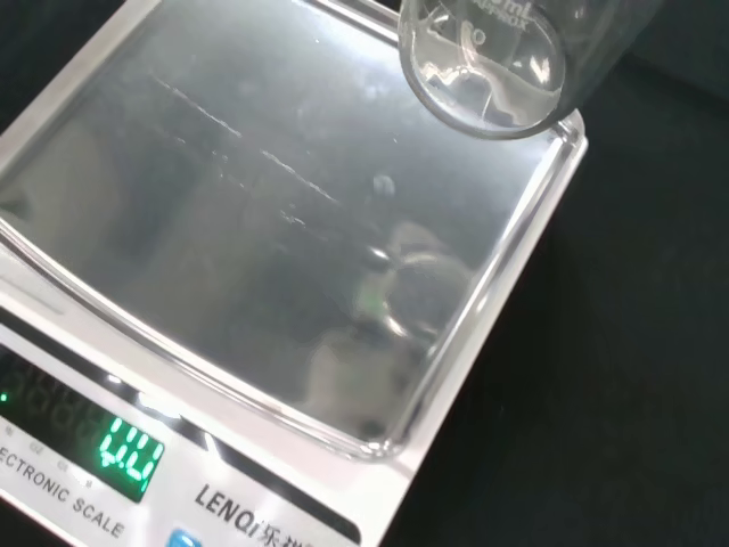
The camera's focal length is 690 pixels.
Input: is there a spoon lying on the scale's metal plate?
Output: No, no spoon there.
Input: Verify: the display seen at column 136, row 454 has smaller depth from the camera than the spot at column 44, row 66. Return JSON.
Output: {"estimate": true}
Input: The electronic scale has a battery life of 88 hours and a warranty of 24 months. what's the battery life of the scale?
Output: 88 hours
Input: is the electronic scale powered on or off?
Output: It's on, with its green digits lit.
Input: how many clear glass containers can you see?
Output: There is one clear glass container.
